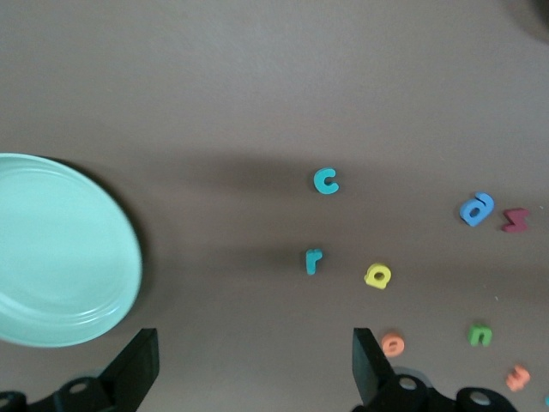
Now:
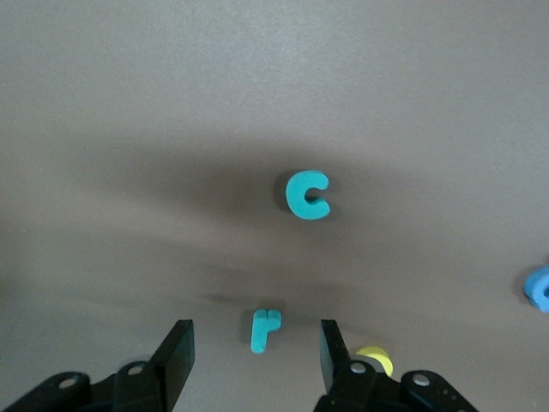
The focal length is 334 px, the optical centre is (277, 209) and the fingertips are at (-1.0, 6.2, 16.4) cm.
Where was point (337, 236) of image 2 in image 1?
[345, 202]
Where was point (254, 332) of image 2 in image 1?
[307, 262]
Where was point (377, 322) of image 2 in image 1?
[377, 249]
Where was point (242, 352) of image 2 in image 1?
[302, 275]
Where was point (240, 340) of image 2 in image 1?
[300, 268]
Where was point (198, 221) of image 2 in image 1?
[265, 202]
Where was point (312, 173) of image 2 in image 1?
[327, 169]
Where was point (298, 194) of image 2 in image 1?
[321, 181]
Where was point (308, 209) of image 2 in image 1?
[327, 189]
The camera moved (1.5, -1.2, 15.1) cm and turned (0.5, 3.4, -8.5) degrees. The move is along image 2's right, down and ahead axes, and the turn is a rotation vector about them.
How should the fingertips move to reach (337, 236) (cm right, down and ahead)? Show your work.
In image 1: (345, 202)
Lens distortion: small, but the shift is too small to rely on once the turn is undone
Estimated depth ≈ 18.4 cm
Right of the camera = (x - centre x) · depth / focal length = (337 - 277) · 18.4 / 334 = 3.3 cm
Down from the camera = (y - centre y) · depth / focal length = (236 - 209) · 18.4 / 334 = 1.5 cm
Offset = (right, down, depth) - fingertips = (3.3, 1.5, 18.4) - (-1.0, 6.2, 16.4) = (4.3, -4.7, 2.0) cm
Is that point where the fingertips would close? no
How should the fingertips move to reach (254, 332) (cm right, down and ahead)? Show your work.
In image 1: (307, 262)
Lens distortion: small
Without the rotation = (307, 262) rotated by (-0.5, -3.4, 8.5) degrees = (279, 267)
Parallax in y = 267 - 332 = -65 px
Pixels from centre = 267 - 209 = 58 px
Depth = (focal length · move down - pixels from centre · move ahead) / parallax = (334 · (-1.2) - 58 · 15.1) / (-65) = (-400.8 - 875.8) / (-65) = -1276.6 / (-65) = 19.6 cm
Right of the camera = (x - centre x) · depth / focal length = (254 - 277) · 19.6 / 334 = -1.3 cm
Down from the camera = (y - centre y) · depth / focal length = (332 - 209) · 19.6 / 334 = 7.2 cm
Offset = (right, down, depth) - fingertips = (-1.3, 7.2, 19.6) - (-1.0, 6.2, 16.4) = (-0.3, 1.0, 3.2) cm
Is that point where the fingertips would close? no
